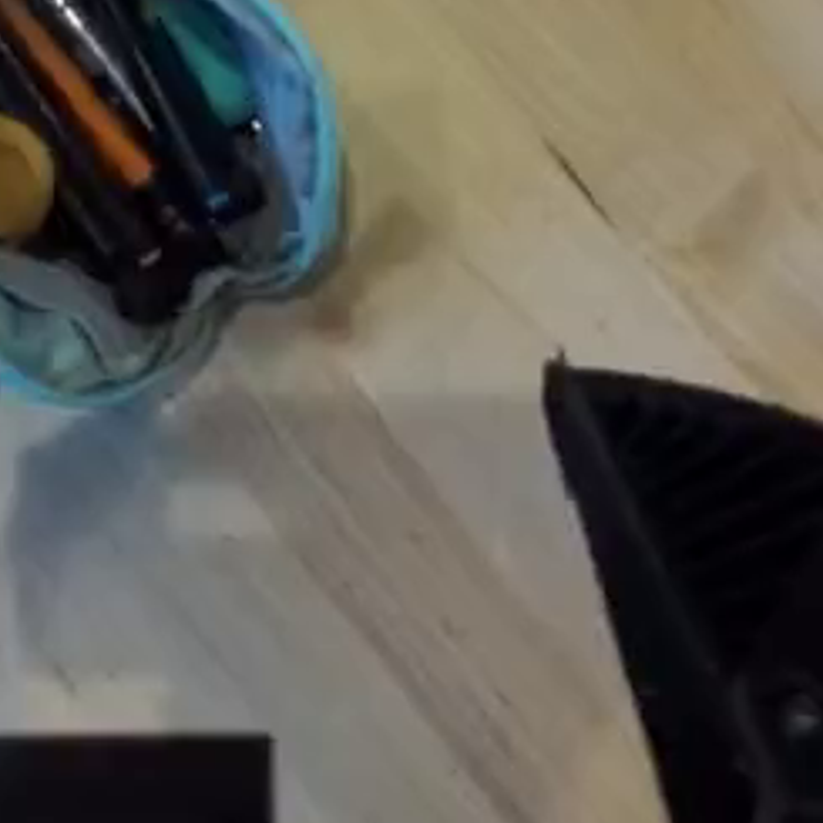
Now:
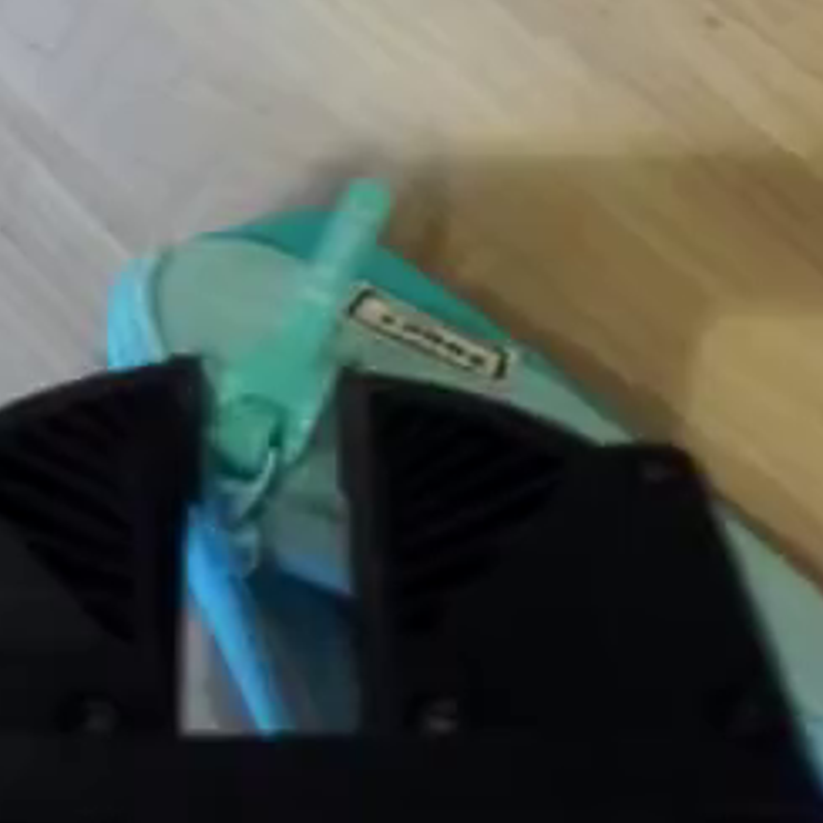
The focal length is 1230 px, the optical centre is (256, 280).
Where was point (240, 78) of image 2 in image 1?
out of view
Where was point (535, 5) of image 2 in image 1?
out of view
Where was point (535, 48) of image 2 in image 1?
out of view
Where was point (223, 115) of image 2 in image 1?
out of view
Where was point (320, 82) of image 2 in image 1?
out of view
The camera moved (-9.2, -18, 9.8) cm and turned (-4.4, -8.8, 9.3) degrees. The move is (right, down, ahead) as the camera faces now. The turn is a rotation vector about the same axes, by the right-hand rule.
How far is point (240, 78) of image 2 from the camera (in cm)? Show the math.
In image 1: out of view, so can't triangulate
Depth ≈ 28.7 cm
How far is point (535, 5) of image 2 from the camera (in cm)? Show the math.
In image 1: out of view, so can't triangulate
Depth ≈ 27.6 cm
